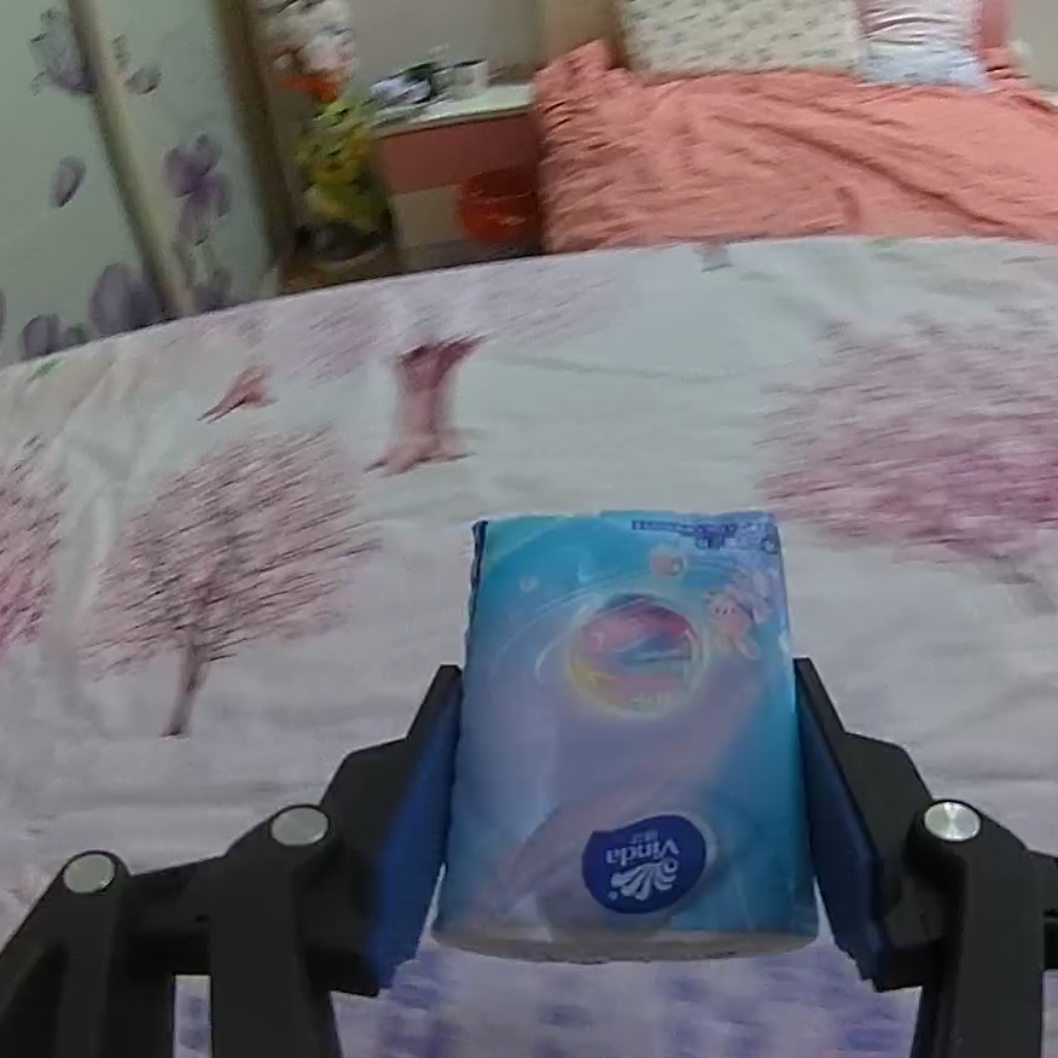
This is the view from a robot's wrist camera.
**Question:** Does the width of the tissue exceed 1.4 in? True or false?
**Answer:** True

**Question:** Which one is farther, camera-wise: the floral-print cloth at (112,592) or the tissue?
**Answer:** floral-print cloth

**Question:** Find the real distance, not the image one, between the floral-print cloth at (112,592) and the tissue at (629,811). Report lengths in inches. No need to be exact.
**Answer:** 10

